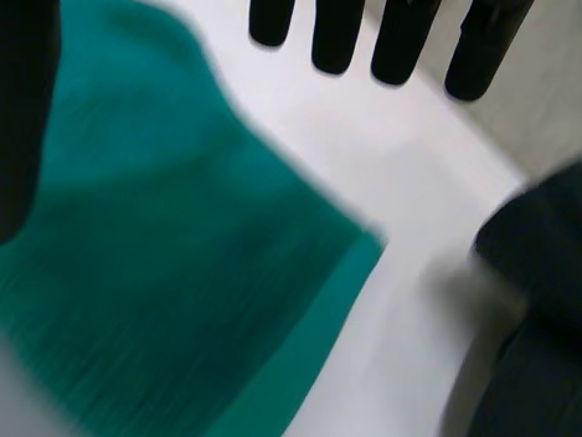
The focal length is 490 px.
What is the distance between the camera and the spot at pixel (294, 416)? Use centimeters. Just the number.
19.8

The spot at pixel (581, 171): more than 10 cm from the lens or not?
Yes

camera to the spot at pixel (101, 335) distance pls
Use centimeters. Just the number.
16.1

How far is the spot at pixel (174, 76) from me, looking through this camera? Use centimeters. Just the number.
26.9

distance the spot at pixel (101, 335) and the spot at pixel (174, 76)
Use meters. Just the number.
0.161

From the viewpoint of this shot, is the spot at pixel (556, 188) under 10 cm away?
No

